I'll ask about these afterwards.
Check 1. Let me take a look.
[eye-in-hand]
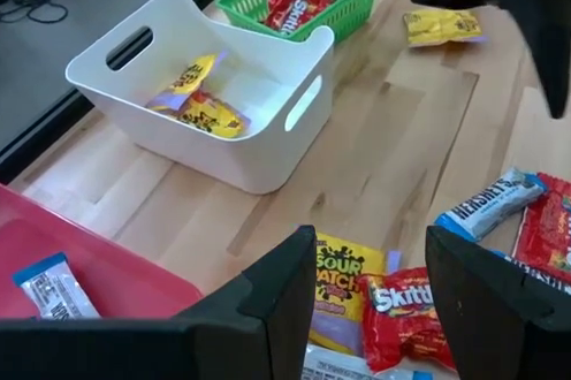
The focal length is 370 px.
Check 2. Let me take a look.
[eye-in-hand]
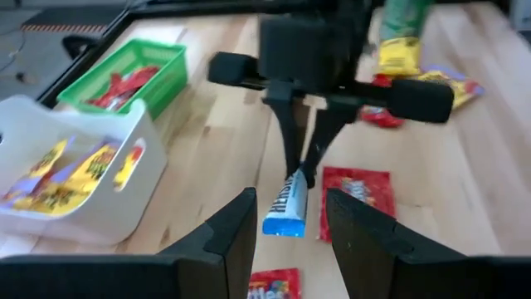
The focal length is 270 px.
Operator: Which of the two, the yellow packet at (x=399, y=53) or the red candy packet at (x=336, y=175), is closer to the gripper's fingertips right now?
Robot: red candy packet
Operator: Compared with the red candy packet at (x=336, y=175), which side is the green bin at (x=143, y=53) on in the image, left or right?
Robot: left
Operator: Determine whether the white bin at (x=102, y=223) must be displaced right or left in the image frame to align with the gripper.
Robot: right
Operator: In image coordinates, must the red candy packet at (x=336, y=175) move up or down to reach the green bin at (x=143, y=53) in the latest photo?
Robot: up
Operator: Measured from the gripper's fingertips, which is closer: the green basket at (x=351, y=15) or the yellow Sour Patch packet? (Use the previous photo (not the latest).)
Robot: yellow Sour Patch packet
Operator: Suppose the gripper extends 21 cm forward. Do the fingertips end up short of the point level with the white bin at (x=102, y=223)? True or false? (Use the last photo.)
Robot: False.
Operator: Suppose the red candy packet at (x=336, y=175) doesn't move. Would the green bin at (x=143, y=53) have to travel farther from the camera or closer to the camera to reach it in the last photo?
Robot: closer
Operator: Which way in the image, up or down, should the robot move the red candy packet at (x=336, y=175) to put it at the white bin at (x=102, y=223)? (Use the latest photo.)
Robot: down
